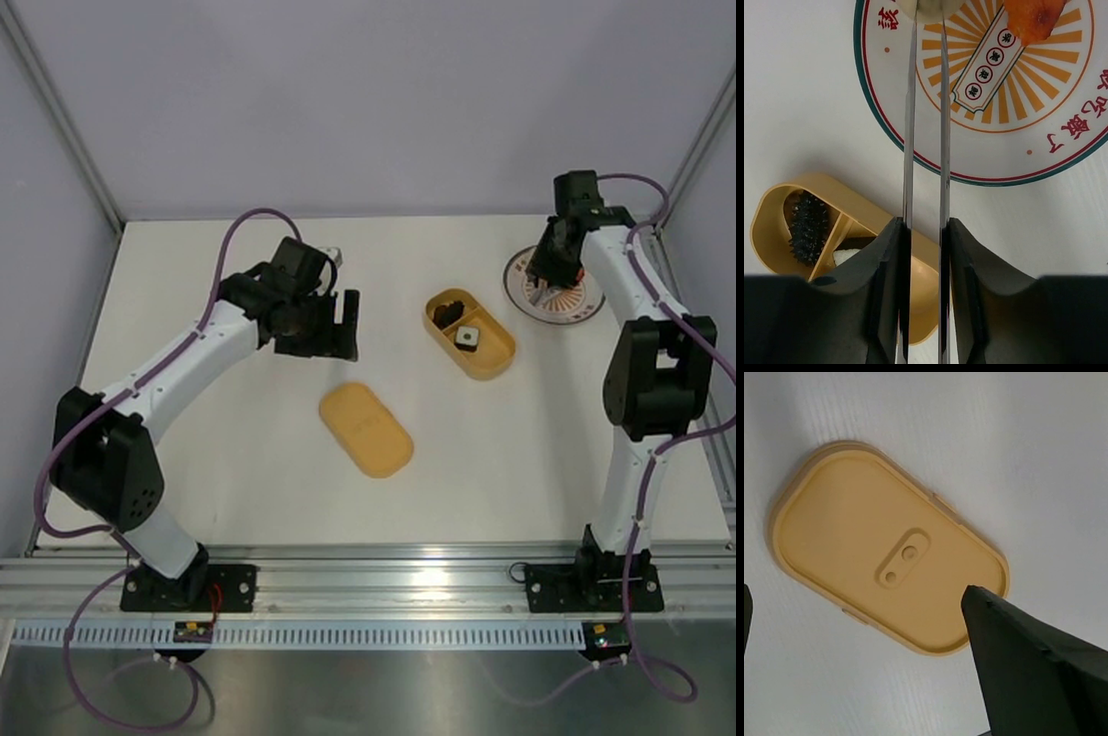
Input: please estimate depth for the flat oval lid seen at (886, 559)
(Unit: centimeters) A rough figure will do. Say it as you would aloud.
Output: Thirty centimetres.
Input: Camera view: the flat oval lid seen at (886, 559) left or right of the gripper?
Output: Right.
